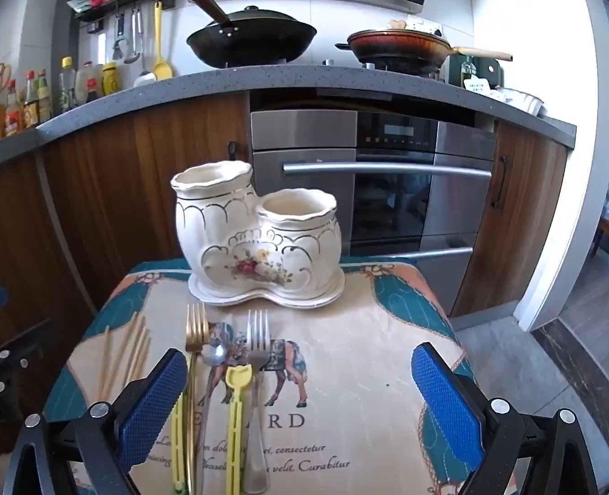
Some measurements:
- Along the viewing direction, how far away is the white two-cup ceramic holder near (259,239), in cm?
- Estimated at 26.5 cm.
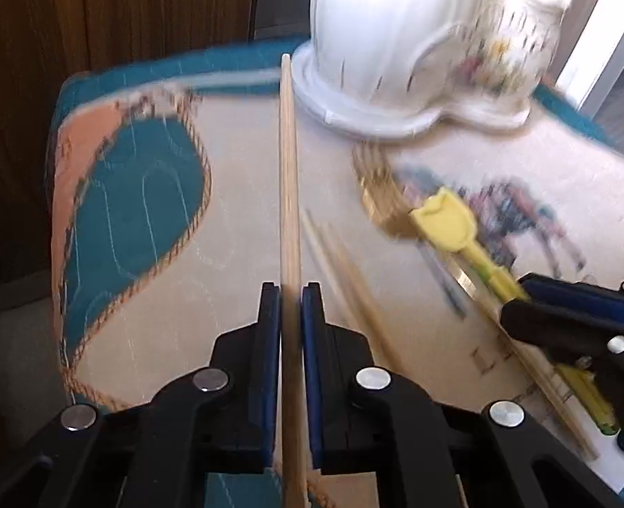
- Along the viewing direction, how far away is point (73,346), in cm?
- Estimated at 15.8 cm.
